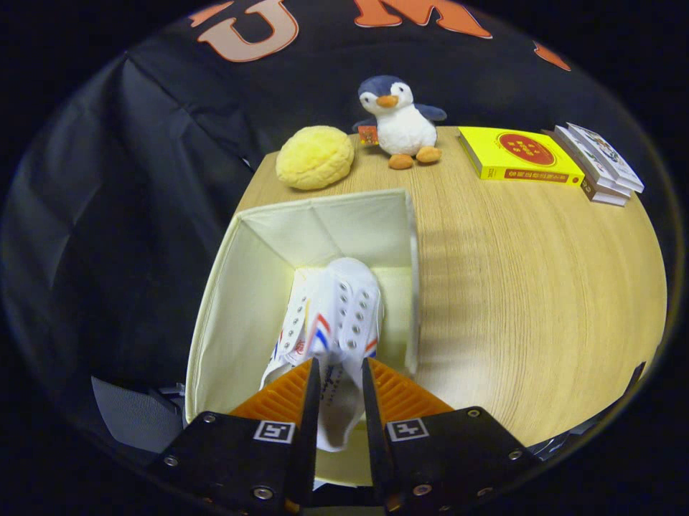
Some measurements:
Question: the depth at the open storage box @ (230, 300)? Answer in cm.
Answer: Close to 24.0 cm.

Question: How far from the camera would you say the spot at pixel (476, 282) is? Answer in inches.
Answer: The spot at pixel (476, 282) sits about 11.3 in away.

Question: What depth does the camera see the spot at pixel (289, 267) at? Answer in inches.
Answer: 13.6 in from the camera.

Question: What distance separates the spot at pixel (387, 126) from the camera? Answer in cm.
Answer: That's 38.8 cm.

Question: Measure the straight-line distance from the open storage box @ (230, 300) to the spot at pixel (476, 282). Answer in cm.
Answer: About 31.7 cm apart.

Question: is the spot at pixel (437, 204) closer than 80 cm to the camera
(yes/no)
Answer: Yes.

